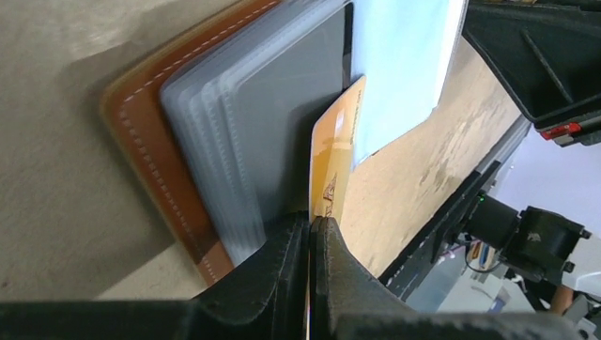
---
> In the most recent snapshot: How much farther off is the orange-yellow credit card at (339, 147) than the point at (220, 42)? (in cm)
6 centimetres
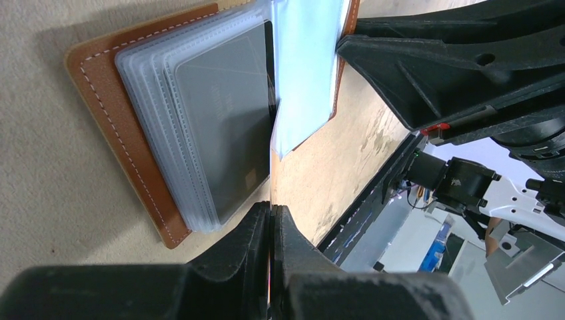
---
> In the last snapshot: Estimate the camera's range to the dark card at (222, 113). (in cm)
12 centimetres
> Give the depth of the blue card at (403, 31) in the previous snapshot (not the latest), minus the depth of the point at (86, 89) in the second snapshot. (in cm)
7 centimetres
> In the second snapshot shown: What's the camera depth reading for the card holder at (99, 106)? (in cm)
9 centimetres
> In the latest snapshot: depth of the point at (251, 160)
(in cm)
15 centimetres
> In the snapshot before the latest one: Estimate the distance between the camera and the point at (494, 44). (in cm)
20 centimetres
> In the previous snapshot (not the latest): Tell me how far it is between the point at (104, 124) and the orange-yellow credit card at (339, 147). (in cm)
9 centimetres
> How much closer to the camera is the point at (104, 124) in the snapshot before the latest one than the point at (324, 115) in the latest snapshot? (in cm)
12 centimetres
